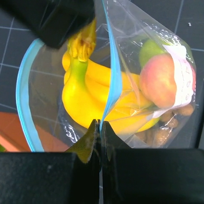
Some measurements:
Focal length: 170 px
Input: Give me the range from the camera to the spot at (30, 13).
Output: Approximately 4.8 inches.
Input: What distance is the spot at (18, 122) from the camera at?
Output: Approximately 13.0 inches.
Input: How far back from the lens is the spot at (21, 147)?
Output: Approximately 9.2 inches.
